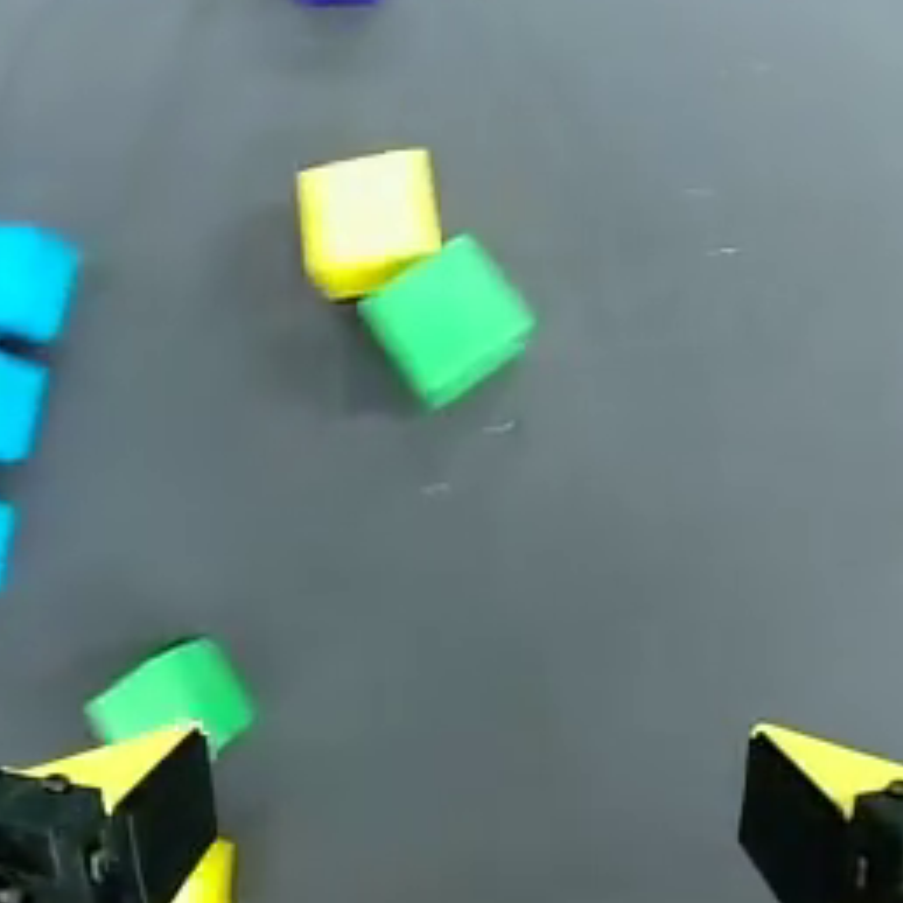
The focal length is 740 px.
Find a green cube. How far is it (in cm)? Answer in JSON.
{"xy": [453, 320], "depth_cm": 18.1}
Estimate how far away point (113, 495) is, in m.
0.211
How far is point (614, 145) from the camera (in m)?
0.213
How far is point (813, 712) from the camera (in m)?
0.202
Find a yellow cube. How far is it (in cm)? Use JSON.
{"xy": [365, 208], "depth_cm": 18.4}
